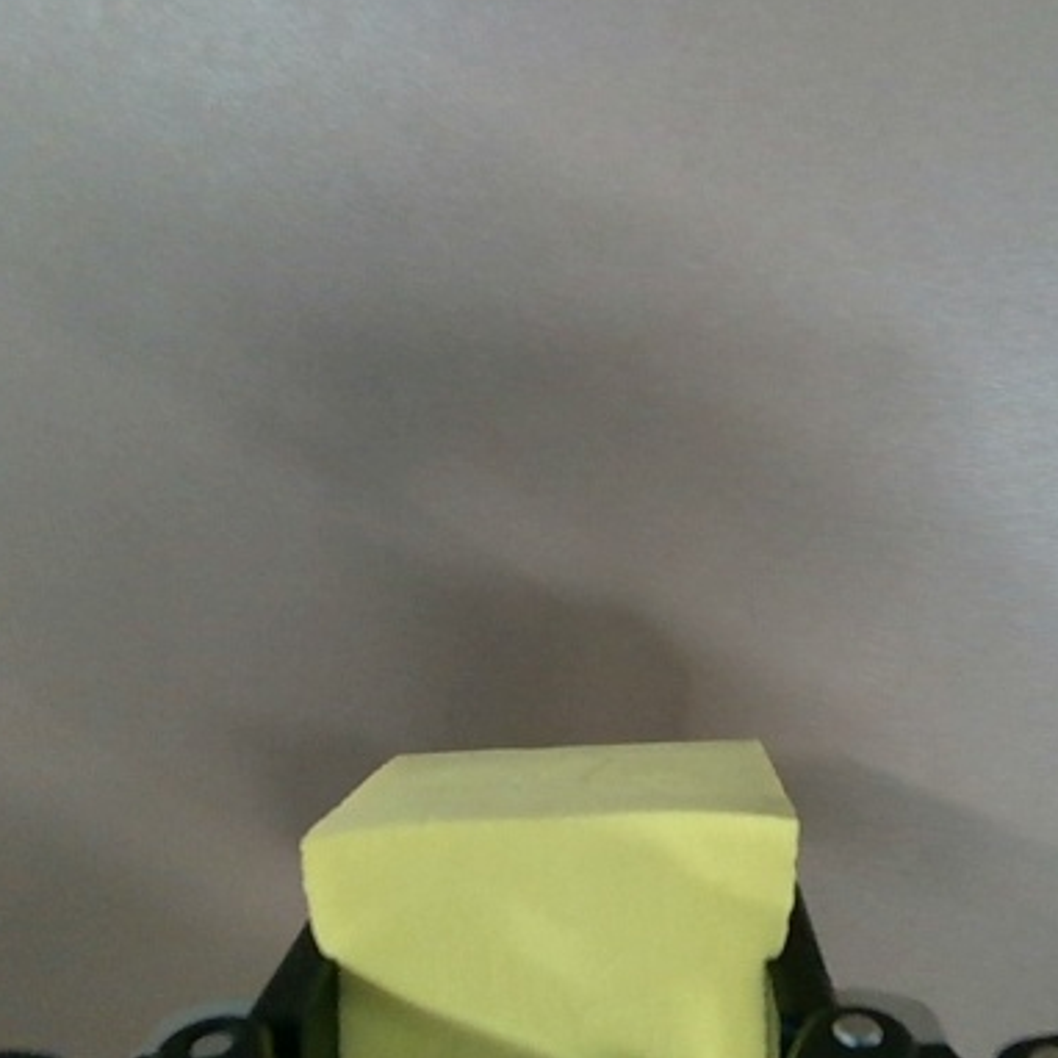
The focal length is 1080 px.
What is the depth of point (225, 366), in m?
0.223
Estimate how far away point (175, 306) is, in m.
0.223
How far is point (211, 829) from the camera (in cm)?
23.9
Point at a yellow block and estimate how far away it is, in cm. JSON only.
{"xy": [552, 926], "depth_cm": 12.9}
